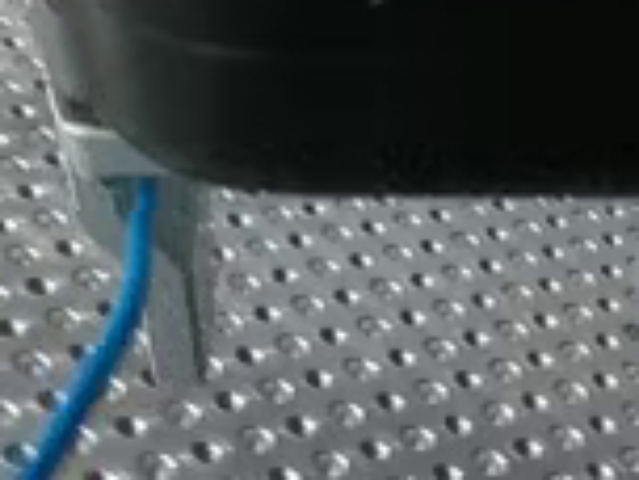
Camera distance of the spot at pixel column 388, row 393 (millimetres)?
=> About 348 millimetres from the camera.
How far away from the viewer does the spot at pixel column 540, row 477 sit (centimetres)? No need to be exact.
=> Close to 34 centimetres.
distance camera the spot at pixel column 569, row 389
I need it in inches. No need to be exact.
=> Roughly 15 inches.
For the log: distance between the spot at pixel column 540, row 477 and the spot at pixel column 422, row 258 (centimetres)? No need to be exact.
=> Estimated: 9 centimetres.
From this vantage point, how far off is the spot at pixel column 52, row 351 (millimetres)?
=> It's 330 millimetres away.
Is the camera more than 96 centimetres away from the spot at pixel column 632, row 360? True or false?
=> False
